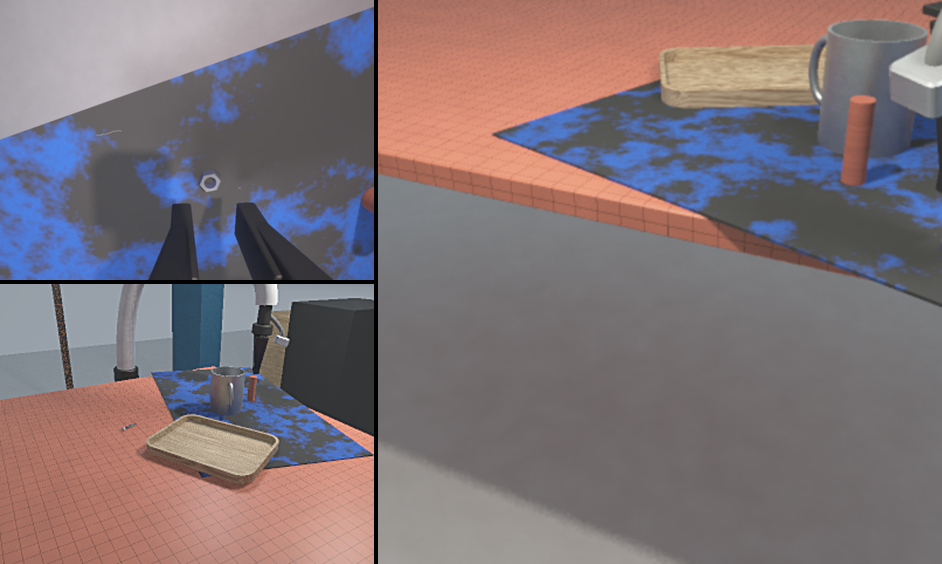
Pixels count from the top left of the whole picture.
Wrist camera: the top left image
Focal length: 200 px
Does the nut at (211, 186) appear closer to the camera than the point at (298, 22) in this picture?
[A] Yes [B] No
A
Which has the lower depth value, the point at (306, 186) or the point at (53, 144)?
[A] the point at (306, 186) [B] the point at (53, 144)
B
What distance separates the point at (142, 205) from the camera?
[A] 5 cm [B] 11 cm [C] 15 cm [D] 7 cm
C
